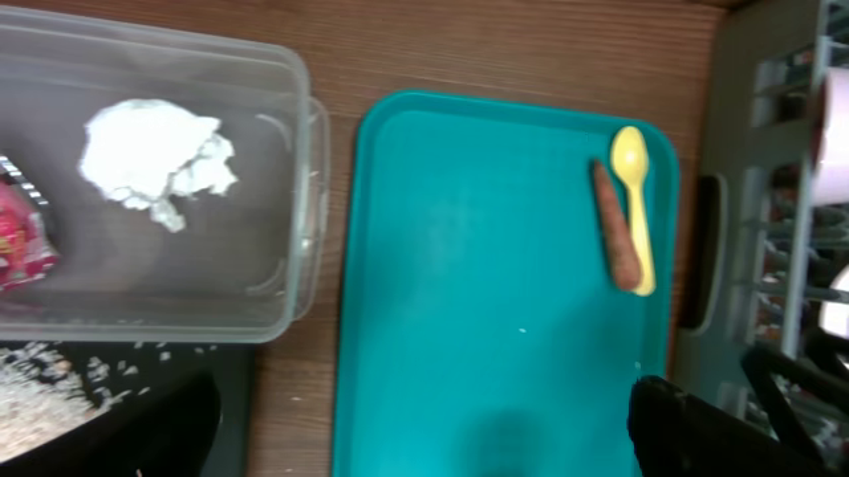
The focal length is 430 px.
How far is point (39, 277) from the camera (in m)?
0.33
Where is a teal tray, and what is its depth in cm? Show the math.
Position in the image: (499, 349)
Endpoints: (345, 281), (669, 303)
Apparent size = √((669 − 345)² + (303 − 281)²) = 325 px
Physical size ≈ 30.4 cm
Depth = focal length × physical size ÷ apparent size = 430 × 30.4 ÷ 325 = 40.2 cm
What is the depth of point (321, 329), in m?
0.37
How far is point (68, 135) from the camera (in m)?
0.34
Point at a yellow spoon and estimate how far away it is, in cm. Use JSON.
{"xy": [629, 154], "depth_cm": 40.1}
